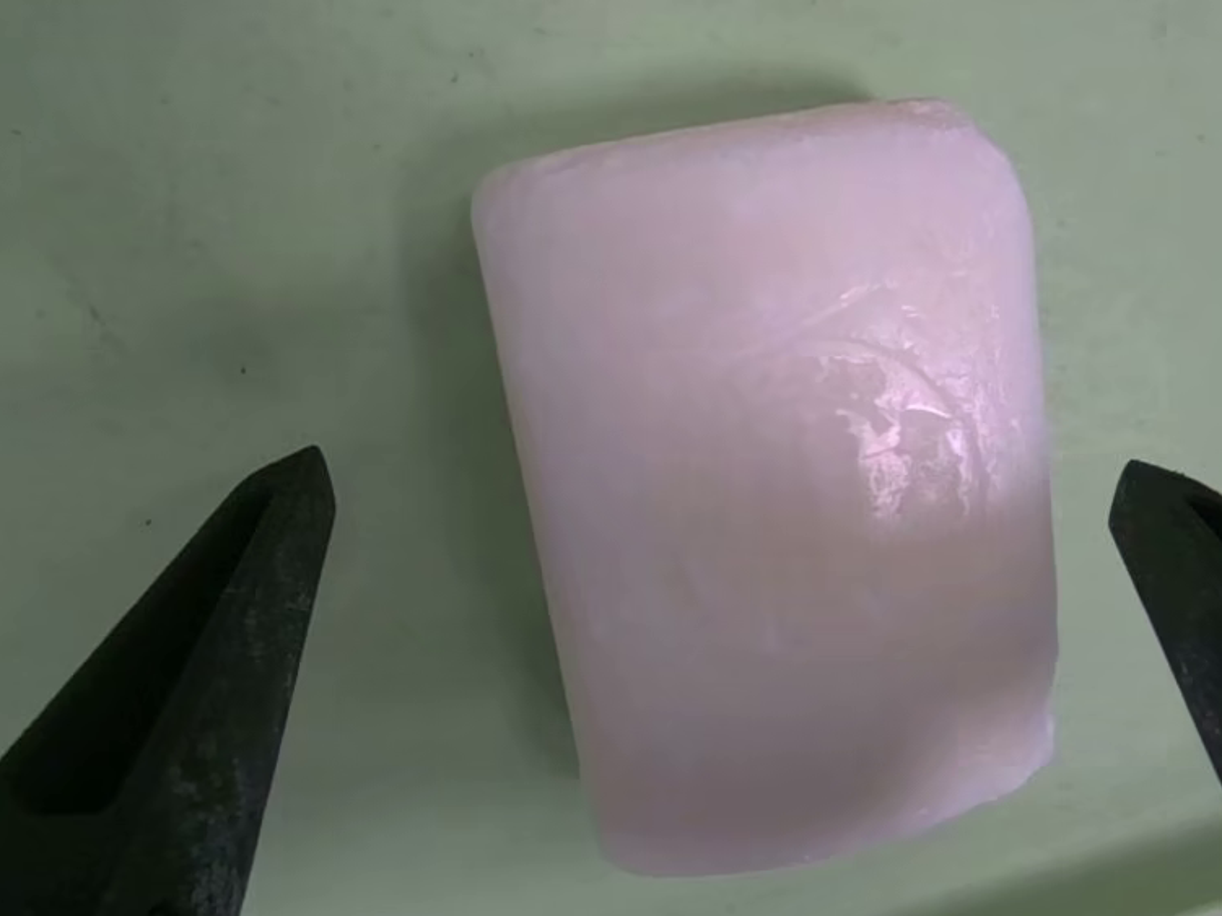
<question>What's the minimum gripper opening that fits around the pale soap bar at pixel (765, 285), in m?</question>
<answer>0.059 meters.</answer>
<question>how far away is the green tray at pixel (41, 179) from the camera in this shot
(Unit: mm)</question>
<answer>123 millimeters.</answer>
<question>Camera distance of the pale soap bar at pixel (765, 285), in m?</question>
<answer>0.111 meters.</answer>
